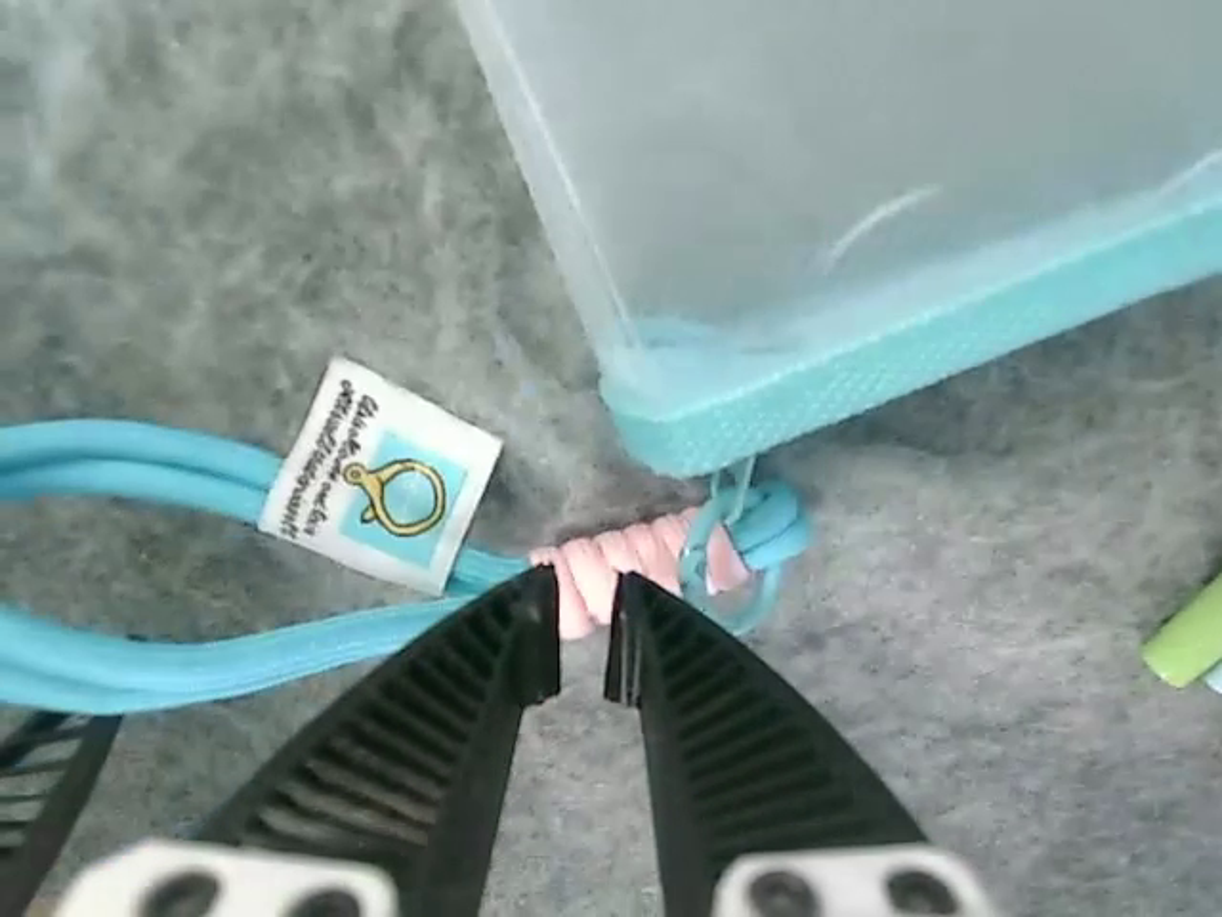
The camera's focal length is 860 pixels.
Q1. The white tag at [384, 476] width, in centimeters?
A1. ~3.2 centimeters

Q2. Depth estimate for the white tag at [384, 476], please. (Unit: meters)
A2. ~0.147 meters

